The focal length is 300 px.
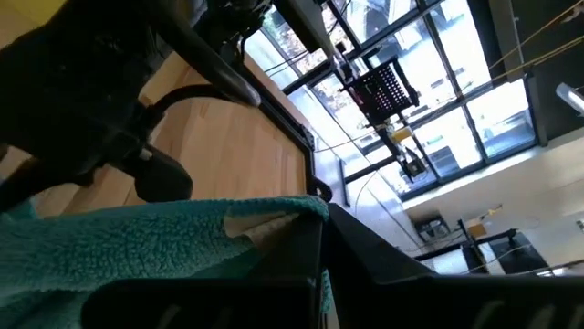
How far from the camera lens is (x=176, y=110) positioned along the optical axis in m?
0.458

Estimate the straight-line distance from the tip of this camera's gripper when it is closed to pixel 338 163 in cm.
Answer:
365.9

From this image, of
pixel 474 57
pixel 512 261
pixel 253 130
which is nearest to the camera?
pixel 253 130

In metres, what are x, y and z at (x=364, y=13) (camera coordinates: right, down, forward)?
(0.801, -1.794, 3.485)

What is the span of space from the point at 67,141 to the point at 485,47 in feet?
14.708

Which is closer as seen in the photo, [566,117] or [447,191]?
[566,117]

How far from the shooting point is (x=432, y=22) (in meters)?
3.519

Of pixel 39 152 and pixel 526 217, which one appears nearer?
pixel 39 152

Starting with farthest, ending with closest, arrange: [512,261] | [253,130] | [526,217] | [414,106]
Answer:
[526,217]
[512,261]
[414,106]
[253,130]

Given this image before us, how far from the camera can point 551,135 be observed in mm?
4186

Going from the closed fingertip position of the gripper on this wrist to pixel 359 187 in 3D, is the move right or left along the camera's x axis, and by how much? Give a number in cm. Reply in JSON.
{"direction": "right", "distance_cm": 82.0}

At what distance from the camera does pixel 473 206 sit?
5.118 metres

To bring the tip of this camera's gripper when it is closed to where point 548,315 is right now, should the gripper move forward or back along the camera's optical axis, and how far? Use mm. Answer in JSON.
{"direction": "back", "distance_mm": 73}

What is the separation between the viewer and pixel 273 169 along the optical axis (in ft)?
2.071

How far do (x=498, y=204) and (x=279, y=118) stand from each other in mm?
5542

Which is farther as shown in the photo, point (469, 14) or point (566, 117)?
point (566, 117)

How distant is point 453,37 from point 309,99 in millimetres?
1914

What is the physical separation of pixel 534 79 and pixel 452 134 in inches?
48.25

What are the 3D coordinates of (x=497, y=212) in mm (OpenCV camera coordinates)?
(3459, 803, 5067)

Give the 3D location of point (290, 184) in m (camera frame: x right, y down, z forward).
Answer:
(-0.013, 0.041, 0.665)

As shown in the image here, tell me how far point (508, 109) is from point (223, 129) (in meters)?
4.986

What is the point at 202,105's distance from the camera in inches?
20.46

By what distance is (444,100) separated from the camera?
4149mm

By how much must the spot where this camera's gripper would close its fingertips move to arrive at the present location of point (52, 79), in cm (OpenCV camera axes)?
(-12.4, -5.8, 2.8)

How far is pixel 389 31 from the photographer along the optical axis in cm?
359.2

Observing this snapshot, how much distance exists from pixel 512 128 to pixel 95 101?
5.512m

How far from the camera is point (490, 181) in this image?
187.17 inches
